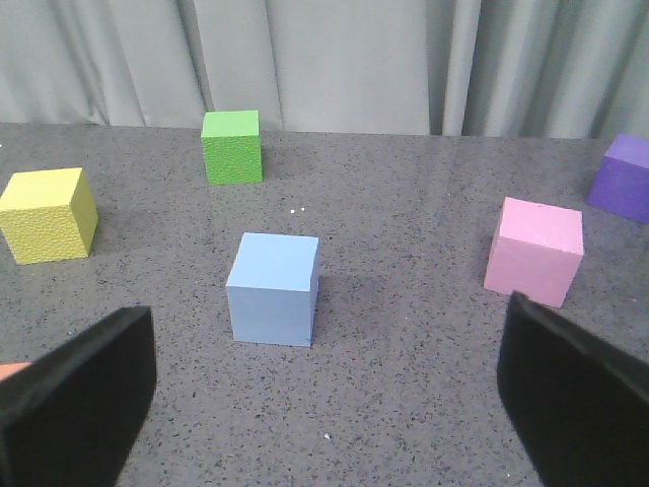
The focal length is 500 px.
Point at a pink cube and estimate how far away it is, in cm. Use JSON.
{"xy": [537, 246], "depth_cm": 38.9}
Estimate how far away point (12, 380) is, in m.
0.069
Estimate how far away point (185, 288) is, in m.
0.434
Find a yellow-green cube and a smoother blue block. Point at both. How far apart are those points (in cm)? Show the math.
Yellow-green cube: at (48, 208), depth ≈ 42.7 cm
Smoother blue block: at (271, 288), depth ≈ 34.8 cm
Offset in the image plane ≈ 20.6 cm
Depth offset = 42.7 − 34.8 = 7.9 cm
Straight-line distance = √(offset in the image plane² + depth offset²) = √(20.6² + 7.9²) = 22.1 cm
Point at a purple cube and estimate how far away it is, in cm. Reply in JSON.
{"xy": [621, 188], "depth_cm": 50.4}
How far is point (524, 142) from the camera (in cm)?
64.4
